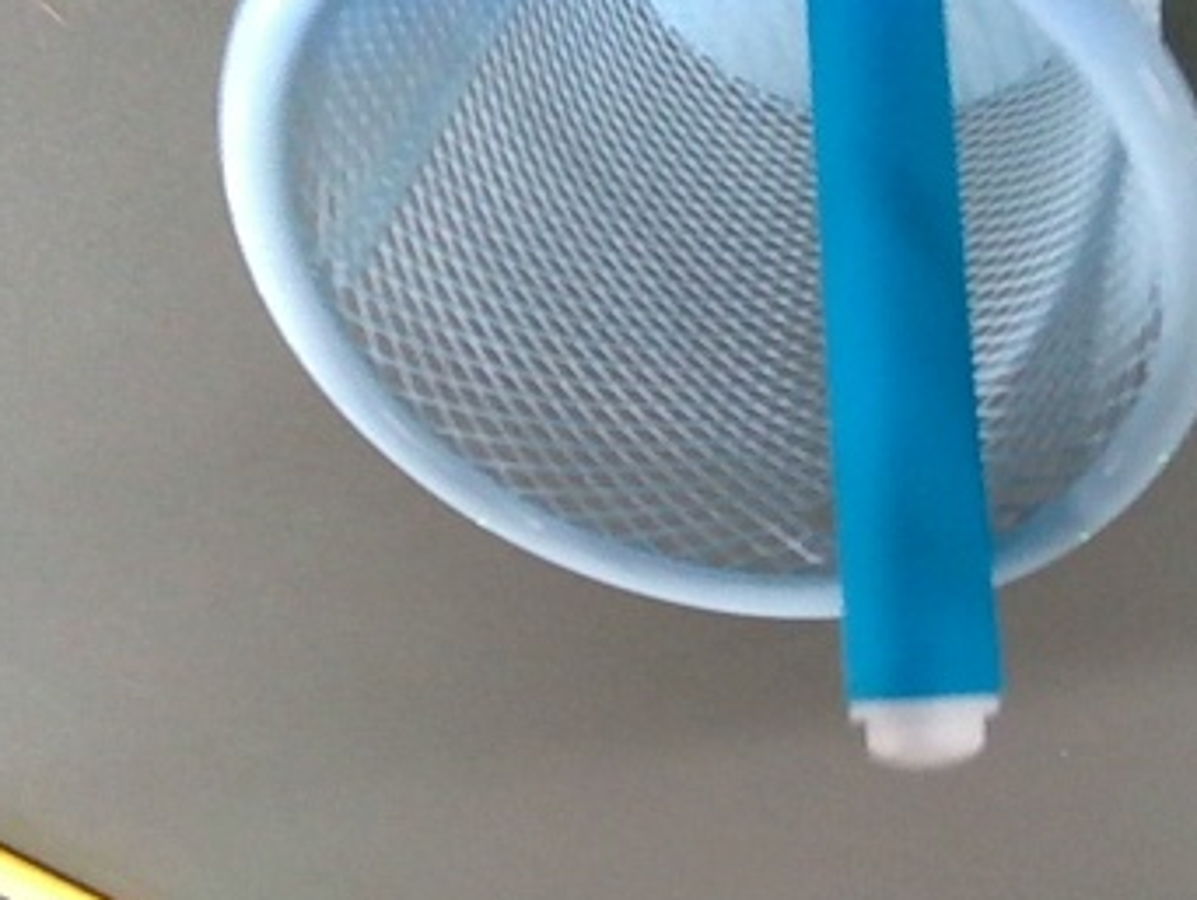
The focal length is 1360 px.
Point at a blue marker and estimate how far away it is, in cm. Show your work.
Position in the image: (915, 527)
Edges: (827, 332), (967, 323)
Apparent size = sqrt((967 - 827)**2 + (332 - 323)**2) = 140 px
Actual size ~ 1.4 cm
Depth = focal length * actual size / apparent size = 1360 * 1.4 / 140 = 13.6 cm
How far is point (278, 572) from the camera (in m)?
0.348
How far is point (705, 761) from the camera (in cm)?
37.5
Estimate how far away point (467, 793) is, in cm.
42.0
